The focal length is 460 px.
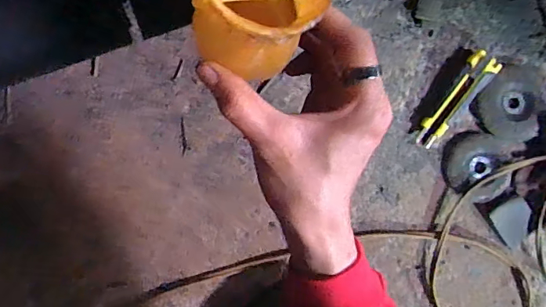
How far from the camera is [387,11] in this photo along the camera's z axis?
1.872 feet

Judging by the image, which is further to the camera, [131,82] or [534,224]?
[534,224]

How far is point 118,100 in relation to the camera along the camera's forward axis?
0.520m

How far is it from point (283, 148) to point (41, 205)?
1.268 feet

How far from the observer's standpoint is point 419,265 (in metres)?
0.588

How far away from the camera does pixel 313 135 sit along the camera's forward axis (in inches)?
9.65

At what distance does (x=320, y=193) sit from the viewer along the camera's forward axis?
24.8 centimetres

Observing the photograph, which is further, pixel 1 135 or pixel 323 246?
pixel 1 135

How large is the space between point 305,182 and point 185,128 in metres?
0.317

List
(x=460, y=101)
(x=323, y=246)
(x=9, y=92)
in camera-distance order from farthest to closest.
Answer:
(x=460, y=101), (x=9, y=92), (x=323, y=246)

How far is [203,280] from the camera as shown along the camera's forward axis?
1.802ft

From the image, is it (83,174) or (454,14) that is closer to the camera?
(83,174)

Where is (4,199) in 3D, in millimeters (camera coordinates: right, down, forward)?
(-307, 52, 508)

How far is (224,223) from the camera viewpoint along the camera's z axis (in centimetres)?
55.3

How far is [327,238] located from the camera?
268mm

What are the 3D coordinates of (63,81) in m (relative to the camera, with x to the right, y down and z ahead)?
(-0.241, -0.083, 0.512)

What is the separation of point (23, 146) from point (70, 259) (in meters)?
0.140

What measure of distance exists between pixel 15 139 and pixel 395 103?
45.6 centimetres

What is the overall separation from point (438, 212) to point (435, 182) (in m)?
0.039

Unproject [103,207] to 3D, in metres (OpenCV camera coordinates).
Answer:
(-0.196, 0.062, 0.521)

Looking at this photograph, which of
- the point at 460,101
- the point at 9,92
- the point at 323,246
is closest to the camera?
the point at 323,246

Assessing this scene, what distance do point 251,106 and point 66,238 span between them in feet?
1.251

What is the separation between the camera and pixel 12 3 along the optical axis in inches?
11.34
